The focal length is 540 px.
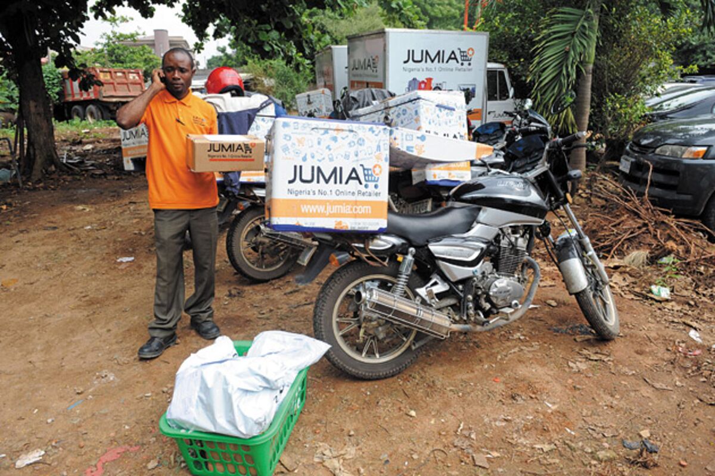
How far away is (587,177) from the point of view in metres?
8.26

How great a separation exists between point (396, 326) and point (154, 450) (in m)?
1.47

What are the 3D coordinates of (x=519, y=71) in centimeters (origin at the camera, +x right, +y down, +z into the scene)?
(342, -352, 1129)

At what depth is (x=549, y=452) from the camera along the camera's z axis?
268cm

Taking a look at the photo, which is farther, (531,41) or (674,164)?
(531,41)

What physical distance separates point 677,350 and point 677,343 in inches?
4.2

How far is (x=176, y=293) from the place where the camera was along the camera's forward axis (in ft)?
12.0

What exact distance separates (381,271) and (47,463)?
1948 mm

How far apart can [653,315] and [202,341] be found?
341 cm

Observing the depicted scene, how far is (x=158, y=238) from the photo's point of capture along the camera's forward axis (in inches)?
136

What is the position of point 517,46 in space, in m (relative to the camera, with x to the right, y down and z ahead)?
(3.36, -4.03, 11.24)

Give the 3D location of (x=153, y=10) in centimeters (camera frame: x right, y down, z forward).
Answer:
(-382, -426, 1002)

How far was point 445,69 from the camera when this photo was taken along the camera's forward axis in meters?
10.1

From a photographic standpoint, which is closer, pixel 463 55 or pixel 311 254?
pixel 311 254

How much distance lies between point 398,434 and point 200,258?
5.90 feet

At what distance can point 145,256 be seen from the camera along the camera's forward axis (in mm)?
5672

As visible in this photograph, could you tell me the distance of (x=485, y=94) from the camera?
10500 mm

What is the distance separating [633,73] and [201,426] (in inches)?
366

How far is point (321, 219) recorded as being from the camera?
2756 millimetres

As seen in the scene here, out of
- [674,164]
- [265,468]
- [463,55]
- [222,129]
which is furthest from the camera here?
[463,55]

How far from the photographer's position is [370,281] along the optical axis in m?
3.07

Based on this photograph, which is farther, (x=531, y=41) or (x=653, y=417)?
(x=531, y=41)

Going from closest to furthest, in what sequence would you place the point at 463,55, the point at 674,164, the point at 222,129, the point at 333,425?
the point at 333,425, the point at 222,129, the point at 674,164, the point at 463,55
